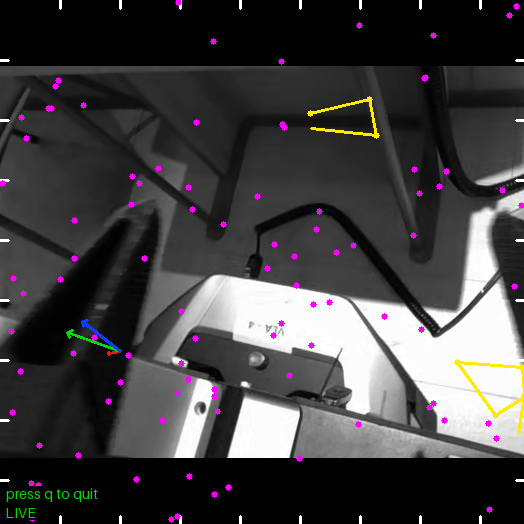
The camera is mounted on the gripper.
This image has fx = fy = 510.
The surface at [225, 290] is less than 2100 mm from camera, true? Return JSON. {"value": true}
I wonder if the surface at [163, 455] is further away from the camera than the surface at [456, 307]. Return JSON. {"value": false}
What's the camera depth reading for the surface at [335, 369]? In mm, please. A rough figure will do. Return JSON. {"value_mm": 764}
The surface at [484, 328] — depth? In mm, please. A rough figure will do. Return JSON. {"value_mm": 940}
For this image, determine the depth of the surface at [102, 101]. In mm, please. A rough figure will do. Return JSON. {"value_mm": 1450}
